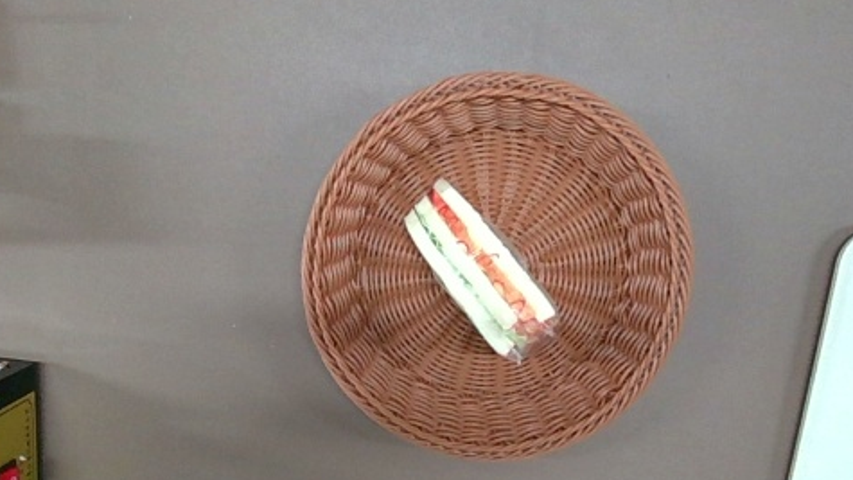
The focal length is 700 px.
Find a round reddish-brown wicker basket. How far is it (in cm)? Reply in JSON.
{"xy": [624, 335], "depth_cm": 55.8}
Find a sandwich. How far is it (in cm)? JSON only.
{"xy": [480, 268], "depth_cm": 48.7}
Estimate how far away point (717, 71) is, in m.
0.537
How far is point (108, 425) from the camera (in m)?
0.620
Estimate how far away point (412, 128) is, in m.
0.514
